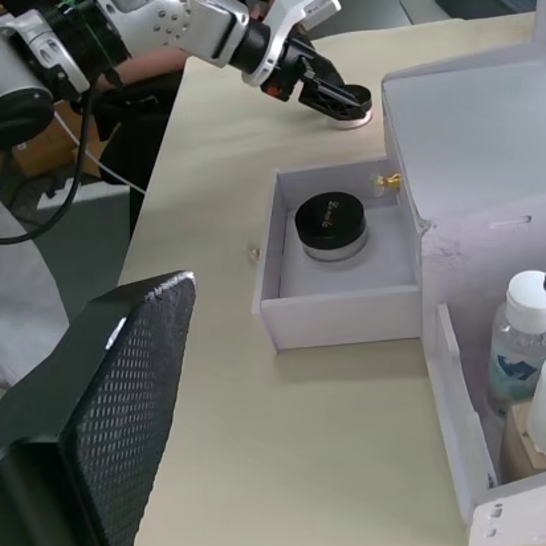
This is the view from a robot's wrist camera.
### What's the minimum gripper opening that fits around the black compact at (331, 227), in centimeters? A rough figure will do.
About 5 cm.

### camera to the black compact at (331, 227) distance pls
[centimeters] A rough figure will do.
About 38 cm.

